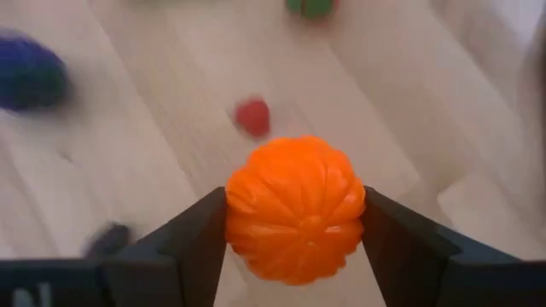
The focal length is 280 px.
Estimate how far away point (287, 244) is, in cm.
9.0
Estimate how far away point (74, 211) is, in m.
0.188
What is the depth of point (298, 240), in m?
0.090
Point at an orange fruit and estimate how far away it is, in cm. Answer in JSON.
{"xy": [294, 209], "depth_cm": 9.0}
